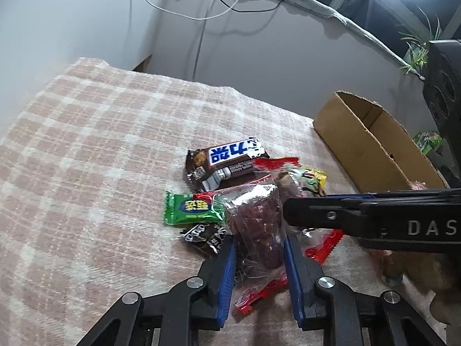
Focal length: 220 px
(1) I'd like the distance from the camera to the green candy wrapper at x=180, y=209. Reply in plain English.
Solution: The green candy wrapper at x=180, y=209 sits about 13.7 cm away.
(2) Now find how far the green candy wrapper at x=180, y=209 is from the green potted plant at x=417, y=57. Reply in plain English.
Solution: 78.1 cm
